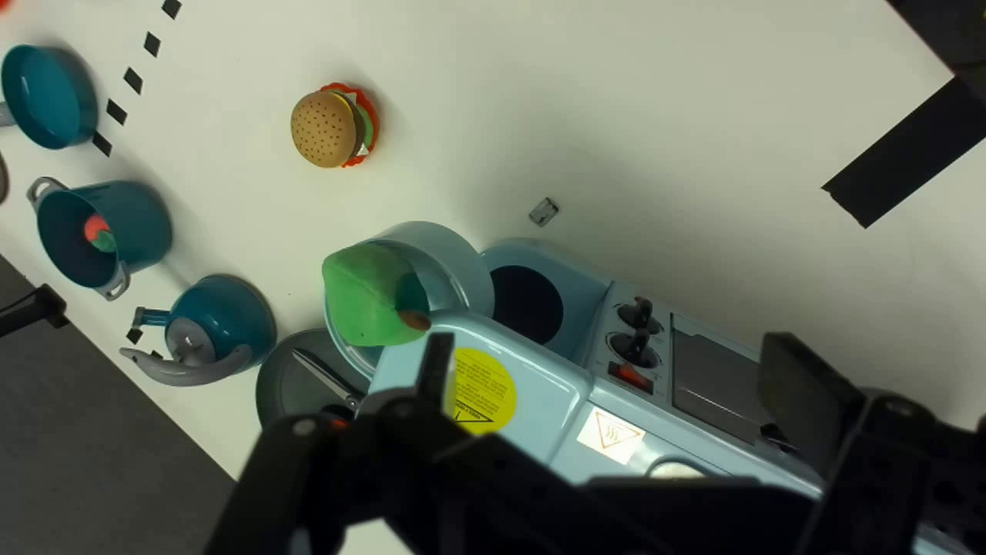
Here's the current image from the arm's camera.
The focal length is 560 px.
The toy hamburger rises 6.1 cm from the tabletop.
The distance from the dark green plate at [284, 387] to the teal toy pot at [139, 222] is 25.1 cm.
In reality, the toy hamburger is 8.0 cm wide.
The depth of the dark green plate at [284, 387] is 69.9 cm.
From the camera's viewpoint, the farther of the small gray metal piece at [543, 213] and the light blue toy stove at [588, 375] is the small gray metal piece.
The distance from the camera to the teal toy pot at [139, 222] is 63.8 cm.
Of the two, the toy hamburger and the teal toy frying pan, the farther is the teal toy frying pan.
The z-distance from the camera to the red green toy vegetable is 65.4 cm.
